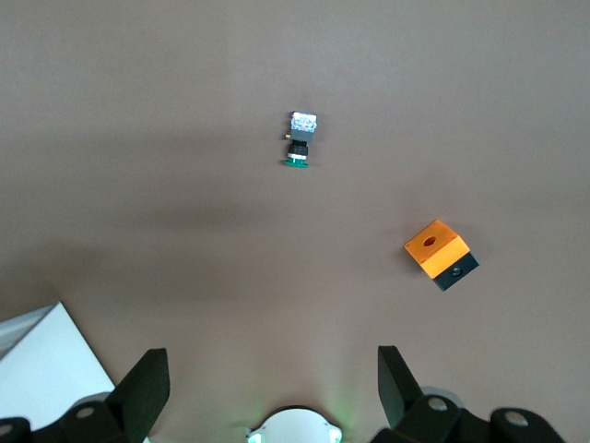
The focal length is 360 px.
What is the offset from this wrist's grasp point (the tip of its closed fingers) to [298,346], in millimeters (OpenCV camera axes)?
(13, 171, 503)

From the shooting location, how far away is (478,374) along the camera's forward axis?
0.718 metres

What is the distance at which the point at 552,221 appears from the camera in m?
0.609

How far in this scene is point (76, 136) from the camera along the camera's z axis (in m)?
0.514

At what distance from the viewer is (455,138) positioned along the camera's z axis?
551mm

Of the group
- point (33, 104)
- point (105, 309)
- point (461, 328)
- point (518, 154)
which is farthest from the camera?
point (461, 328)

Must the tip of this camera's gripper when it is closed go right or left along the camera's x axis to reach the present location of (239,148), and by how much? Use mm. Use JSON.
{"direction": "left", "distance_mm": 76}

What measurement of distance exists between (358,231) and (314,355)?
26.2 cm

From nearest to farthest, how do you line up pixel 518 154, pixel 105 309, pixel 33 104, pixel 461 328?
pixel 33 104, pixel 518 154, pixel 105 309, pixel 461 328

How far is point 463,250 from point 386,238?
0.120 meters

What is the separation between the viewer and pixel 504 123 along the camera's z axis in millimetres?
547

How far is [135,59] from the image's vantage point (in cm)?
48.5

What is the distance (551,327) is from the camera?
68.8cm

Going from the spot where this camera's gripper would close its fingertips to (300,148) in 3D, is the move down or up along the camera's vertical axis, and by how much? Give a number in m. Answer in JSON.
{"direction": "up", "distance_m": 0.168}

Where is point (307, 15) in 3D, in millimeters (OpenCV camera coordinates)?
(14, -281, 479)

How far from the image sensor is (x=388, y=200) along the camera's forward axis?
0.579 meters

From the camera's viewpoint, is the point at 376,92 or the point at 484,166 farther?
the point at 484,166

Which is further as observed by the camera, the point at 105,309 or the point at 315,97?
the point at 105,309

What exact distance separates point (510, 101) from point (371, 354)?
49.6cm

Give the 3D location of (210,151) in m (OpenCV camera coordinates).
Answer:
(-0.130, -0.106, 0.534)

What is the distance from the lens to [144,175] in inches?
21.23

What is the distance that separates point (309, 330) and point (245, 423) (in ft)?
0.845

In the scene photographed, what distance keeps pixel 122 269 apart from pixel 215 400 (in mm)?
321

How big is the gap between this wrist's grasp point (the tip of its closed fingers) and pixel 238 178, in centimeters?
41.5

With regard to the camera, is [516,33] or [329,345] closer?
[516,33]

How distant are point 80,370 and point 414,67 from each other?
71.2 centimetres

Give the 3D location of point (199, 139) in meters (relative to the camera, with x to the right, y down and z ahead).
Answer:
(-0.144, -0.123, 0.527)
